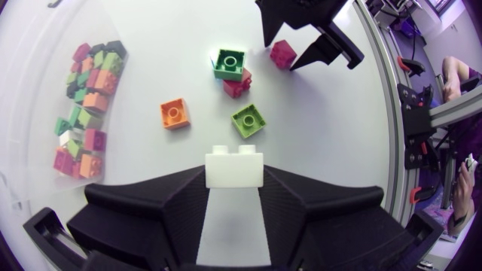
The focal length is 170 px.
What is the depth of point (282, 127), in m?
0.22
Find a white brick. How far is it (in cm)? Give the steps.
Location: (234, 162)
Opposite edges: (206, 167), (263, 165)
Apparent size = √((263 − 206)² + (167 − 165)²) = 57 px
Real size ≈ 3.3 cm
Distance = focal length × real size ÷ apparent size = 170 × 3.3 ÷ 57 = 9.8 cm
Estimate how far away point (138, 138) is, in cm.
21.4
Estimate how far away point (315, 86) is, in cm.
23.6
